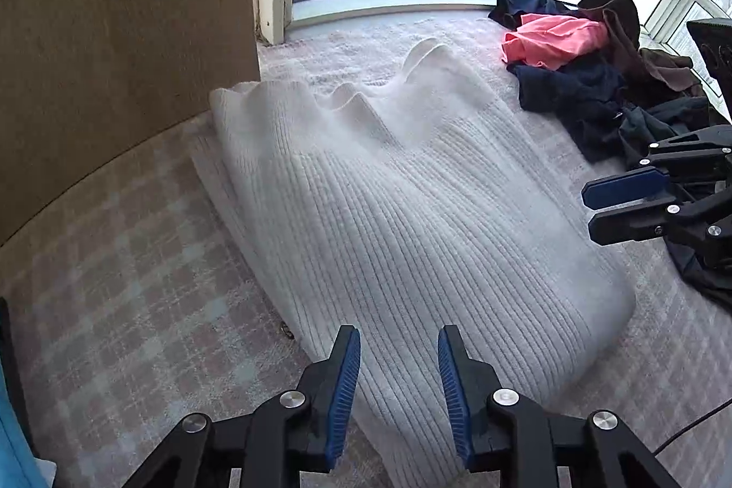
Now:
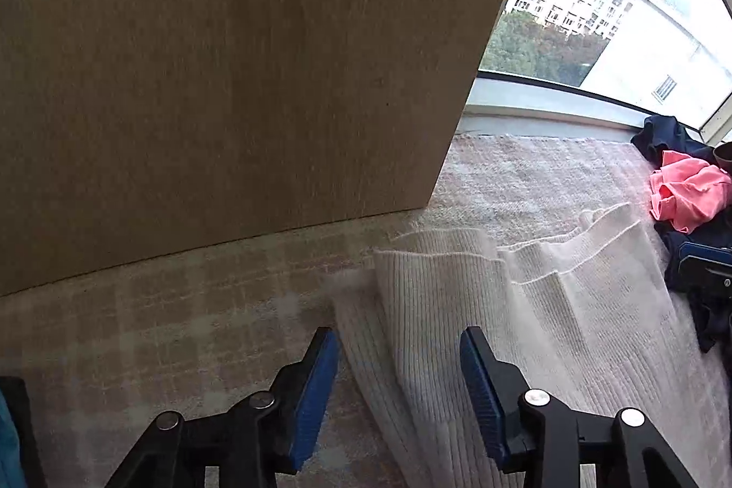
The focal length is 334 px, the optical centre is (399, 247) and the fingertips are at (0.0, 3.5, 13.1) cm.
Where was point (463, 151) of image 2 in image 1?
[295, 50]
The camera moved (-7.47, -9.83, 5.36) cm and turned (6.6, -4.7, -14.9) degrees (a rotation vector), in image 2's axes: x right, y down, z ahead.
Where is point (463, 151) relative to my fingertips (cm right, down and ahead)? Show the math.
In image 1: (295, 50)
Lens distortion: too large to triangulate
Depth ≈ 23.5 cm
Right of the camera ≈ 4.7 cm
Down from the camera ≈ -7.0 cm
Offset = (right, down, depth) - fingertips = (4.7, -7.0, 23.5) - (0.0, 3.5, 13.1) = (4.7, -10.5, 10.4) cm
Would the fingertips close on that exact spot? no
